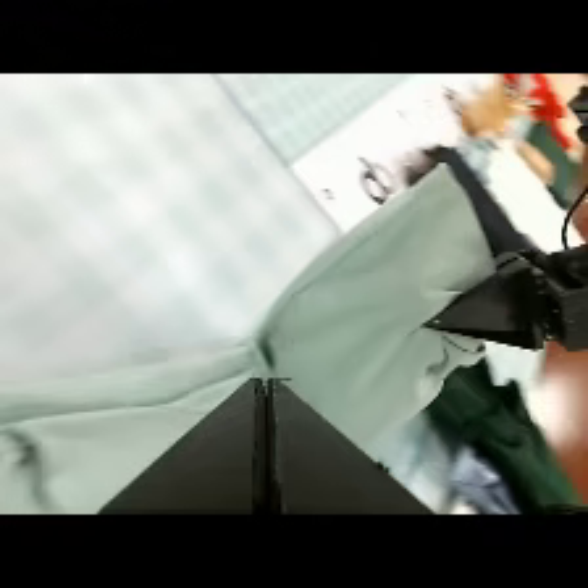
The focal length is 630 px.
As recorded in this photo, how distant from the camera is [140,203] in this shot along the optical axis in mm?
619

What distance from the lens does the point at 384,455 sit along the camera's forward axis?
743mm

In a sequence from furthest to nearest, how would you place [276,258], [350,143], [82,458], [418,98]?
[418,98], [350,143], [276,258], [82,458]

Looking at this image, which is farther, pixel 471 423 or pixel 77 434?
pixel 471 423

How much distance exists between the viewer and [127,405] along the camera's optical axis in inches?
21.02

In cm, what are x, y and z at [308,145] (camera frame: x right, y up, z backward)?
(4.6, 21.0, -83.7)

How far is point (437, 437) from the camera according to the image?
82.3 centimetres

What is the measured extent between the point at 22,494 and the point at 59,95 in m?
0.374

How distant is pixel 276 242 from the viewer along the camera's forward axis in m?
0.728

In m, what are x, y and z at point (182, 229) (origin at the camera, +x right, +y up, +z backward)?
(-0.093, 0.076, -0.642)

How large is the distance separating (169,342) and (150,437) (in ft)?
0.324

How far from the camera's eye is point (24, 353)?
1.638ft

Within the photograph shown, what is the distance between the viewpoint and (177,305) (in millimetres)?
620

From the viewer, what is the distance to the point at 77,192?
0.580 meters

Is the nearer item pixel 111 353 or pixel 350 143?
pixel 111 353

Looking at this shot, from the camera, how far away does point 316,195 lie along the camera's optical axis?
80.6 centimetres

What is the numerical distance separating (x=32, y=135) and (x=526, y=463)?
0.692 m

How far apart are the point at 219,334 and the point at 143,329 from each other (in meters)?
0.084

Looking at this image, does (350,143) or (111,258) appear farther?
(350,143)

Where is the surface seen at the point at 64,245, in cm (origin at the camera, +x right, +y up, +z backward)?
(-18.3, 5.1, -55.1)

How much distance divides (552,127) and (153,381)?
1307 millimetres

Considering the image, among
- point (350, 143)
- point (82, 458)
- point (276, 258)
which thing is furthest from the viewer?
point (350, 143)

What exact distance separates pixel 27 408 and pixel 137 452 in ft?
0.321
